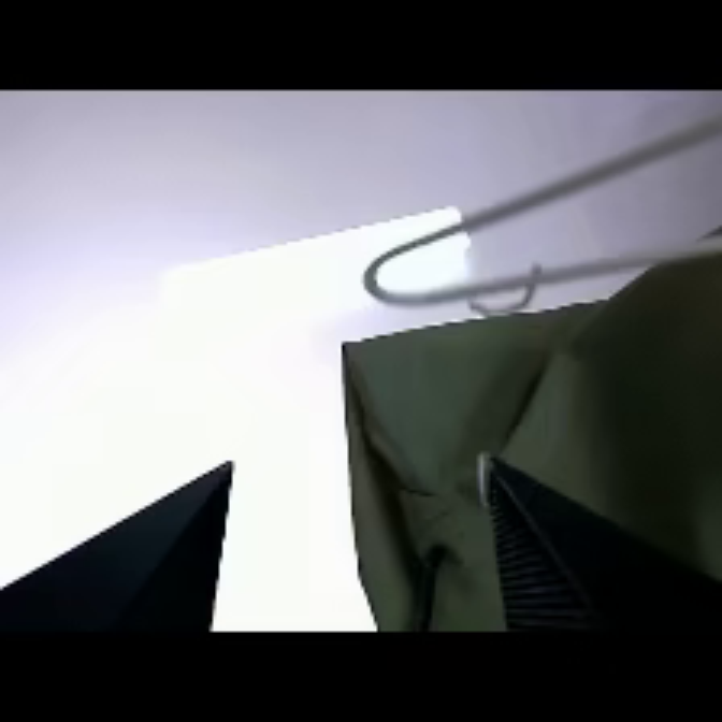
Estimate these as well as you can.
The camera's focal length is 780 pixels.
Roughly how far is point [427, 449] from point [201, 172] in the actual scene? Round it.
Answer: 8 in
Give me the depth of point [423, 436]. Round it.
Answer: 16 in
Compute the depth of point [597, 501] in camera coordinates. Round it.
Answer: 16 in
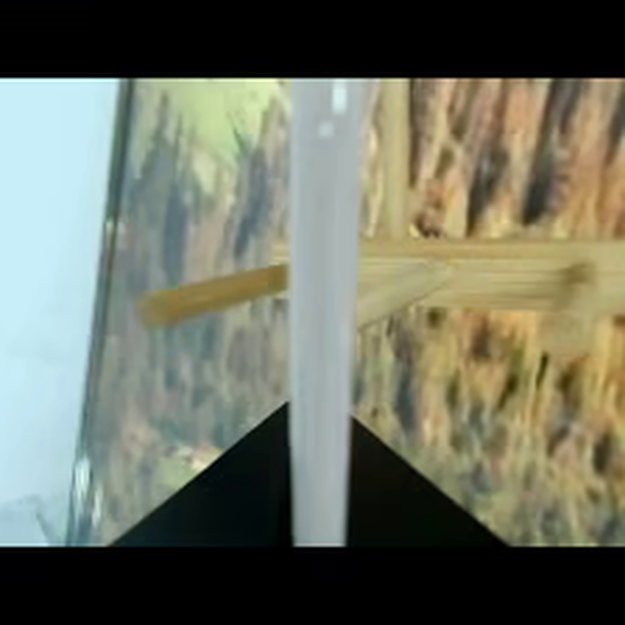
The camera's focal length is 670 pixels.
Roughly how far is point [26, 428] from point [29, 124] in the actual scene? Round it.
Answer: 6 in
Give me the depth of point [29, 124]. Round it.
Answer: 12 in
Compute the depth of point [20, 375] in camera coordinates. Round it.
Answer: 14 in
